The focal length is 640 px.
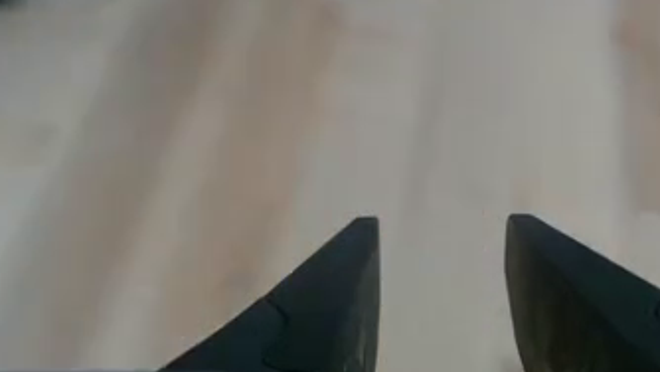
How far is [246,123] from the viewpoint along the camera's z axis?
0.259 metres

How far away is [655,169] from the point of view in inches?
10.86

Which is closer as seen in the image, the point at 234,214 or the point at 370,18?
the point at 234,214

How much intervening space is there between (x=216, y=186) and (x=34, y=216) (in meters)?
0.062

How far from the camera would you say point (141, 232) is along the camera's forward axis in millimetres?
235

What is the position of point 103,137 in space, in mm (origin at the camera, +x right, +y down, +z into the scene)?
(-84, -19, 248)

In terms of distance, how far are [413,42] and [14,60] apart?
0.165 metres

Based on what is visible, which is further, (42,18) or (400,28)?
(400,28)

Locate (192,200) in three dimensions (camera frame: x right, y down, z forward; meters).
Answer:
(-0.050, 0.005, 0.242)

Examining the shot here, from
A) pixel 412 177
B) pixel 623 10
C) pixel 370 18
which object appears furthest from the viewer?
pixel 623 10

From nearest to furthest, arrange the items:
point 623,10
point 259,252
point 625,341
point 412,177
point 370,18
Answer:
point 625,341
point 259,252
point 412,177
point 370,18
point 623,10

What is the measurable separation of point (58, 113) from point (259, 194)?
82mm

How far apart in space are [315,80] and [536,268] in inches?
7.73

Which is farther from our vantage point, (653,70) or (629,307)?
(653,70)

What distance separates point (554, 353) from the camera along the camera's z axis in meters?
0.083

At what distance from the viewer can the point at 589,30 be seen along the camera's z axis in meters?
0.307

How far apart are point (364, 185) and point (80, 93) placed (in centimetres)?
11.6

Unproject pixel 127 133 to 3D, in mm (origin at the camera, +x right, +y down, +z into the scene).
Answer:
(-76, -20, 250)

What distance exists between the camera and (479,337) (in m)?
0.234

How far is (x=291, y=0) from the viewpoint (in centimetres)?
28.9

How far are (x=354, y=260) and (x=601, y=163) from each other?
22.1 centimetres

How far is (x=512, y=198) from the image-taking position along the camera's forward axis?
26.0cm

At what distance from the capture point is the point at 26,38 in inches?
10.33
